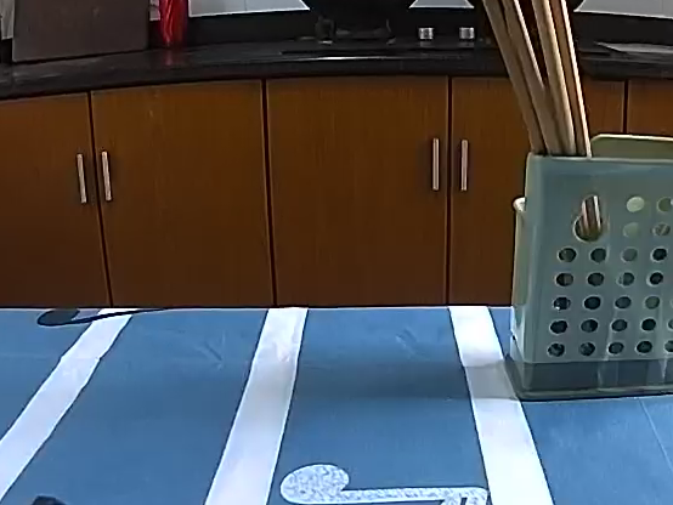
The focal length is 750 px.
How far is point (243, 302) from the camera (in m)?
1.630
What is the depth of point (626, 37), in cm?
197.4
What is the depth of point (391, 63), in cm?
145.7
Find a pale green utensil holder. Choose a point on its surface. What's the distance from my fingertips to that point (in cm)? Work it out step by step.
Where the fingertips would meet: pixel (392, 494), depth ≈ 13.1 cm
Pale green utensil holder: pixel (622, 310), depth ≈ 41.0 cm
Ahead = object depth - fingertip depth = 41.0 - 13.1 = 27.9 cm
Right of the fingertips ≈ 12.9 cm
Down from the fingertips ≈ -2.9 cm
Distance = √(ahead² + right² + down²) = √(27.9² + 12.9² + (-2.9)²) = 30.9 cm
